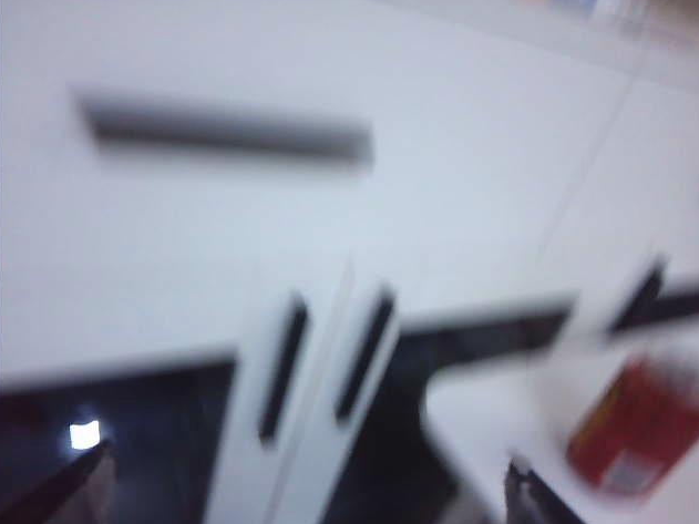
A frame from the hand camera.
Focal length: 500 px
Prompt: Tell me how far into the scene pixel (253,365) sits, measured from the camera. Answer in centimeters.
Response: 36.8

Prompt: Tell me how far into the scene pixel (470,247) sits, measured from the camera. Answer in centimeters.
Response: 41.2

Prompt: Tell me how far into the scene pixel (619,306) sits, measured from the camera. Answer in centimeters.
Response: 62.4

Prompt: Tell me how far into the scene pixel (52,215) sits, measured from the camera. Answer in centimeters.
Response: 24.4

Prompt: Tell me how far into the scene pixel (98,507) sits, measured from the camera. Answer in centimeters.
Response: 8.9

Prompt: Tell me how far into the scene pixel (567,500) sits, measured from the camera. Answer in centimeters.
Response: 35.8

